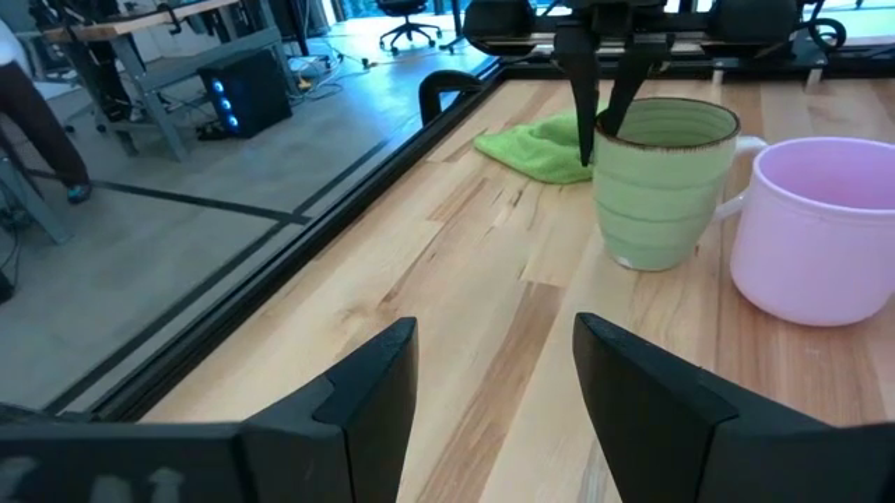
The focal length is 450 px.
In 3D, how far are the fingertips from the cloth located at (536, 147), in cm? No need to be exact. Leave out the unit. 40
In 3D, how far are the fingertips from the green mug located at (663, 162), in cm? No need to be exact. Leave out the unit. 21
